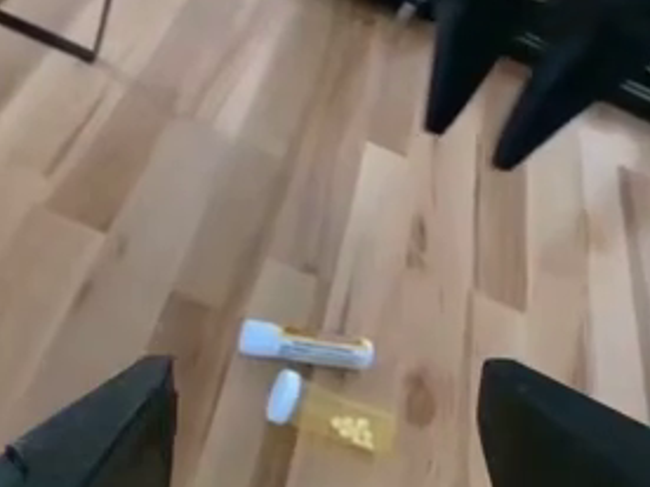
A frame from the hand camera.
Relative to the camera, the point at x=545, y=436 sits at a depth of 8.7 cm.
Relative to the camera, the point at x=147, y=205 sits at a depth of 44.6 cm.
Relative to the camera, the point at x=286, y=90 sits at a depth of 56.4 cm.
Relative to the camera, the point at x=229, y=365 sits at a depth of 40.1 cm.
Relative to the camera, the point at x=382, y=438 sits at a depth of 40.8 cm.
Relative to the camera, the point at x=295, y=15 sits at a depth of 63.3 cm.
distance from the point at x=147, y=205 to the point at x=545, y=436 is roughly 38.4 cm
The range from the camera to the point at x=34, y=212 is 41.1 cm.
